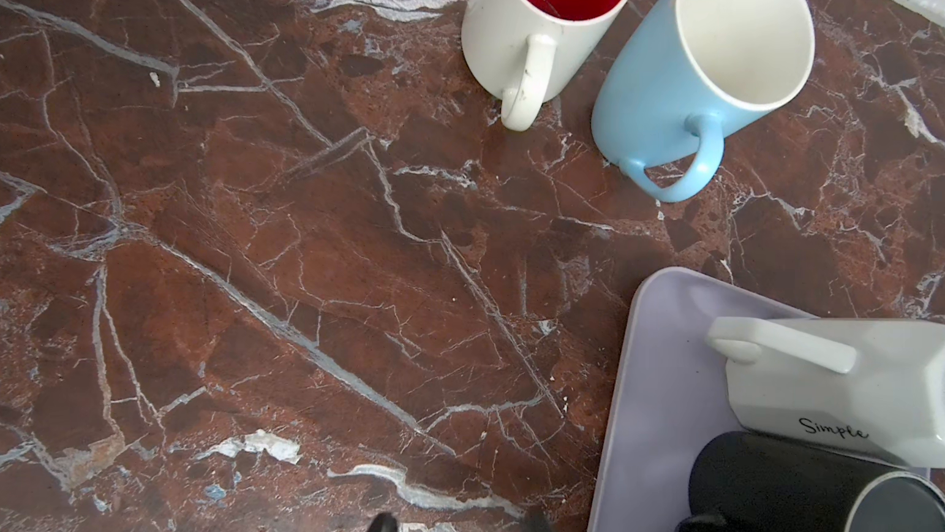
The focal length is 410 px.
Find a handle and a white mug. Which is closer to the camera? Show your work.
Handle: pixel (520, 98), depth ≈ 23.2 cm
White mug: pixel (904, 391), depth ≈ 20.0 cm
Compare the depths: 20.0 < 23.2
Closer to the camera: white mug
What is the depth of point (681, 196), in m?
0.225
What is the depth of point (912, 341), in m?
0.204
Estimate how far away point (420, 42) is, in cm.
28.2
